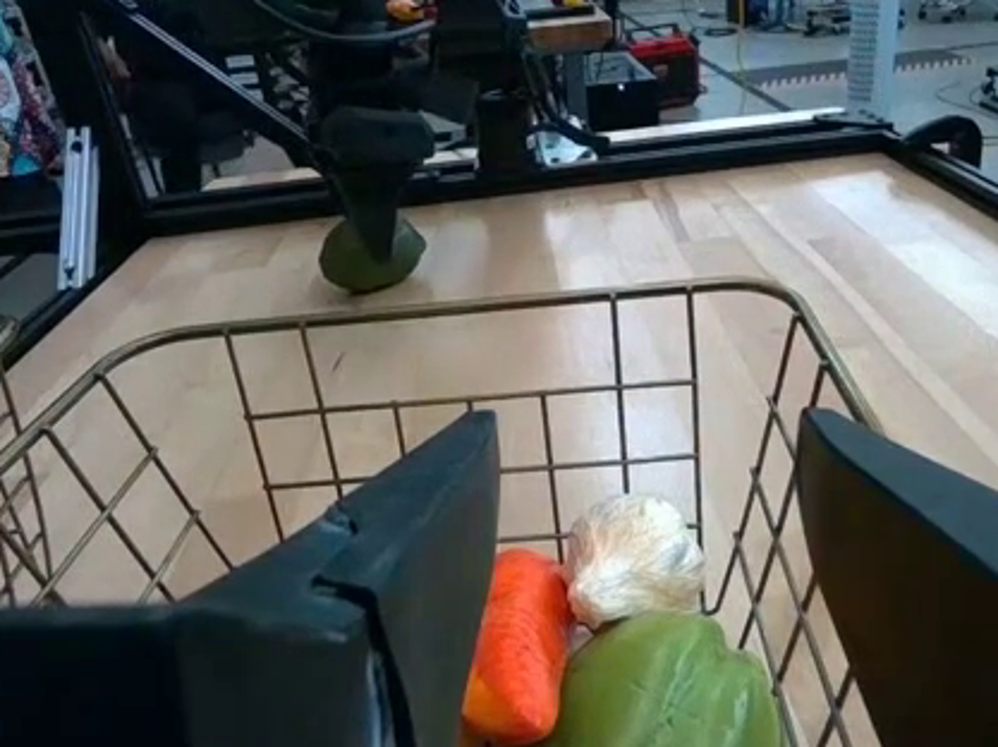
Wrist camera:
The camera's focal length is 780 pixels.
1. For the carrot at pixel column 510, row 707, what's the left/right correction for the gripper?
About 2.5 cm left, I think.
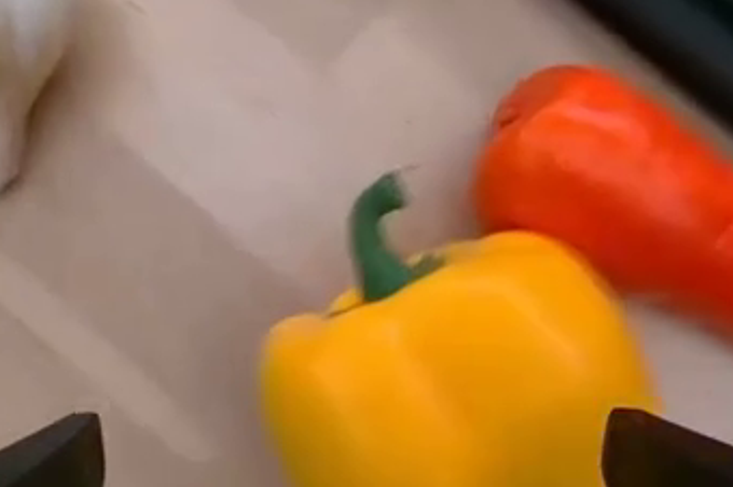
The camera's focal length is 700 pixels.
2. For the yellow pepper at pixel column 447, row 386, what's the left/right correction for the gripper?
About 1.8 cm right, I think.
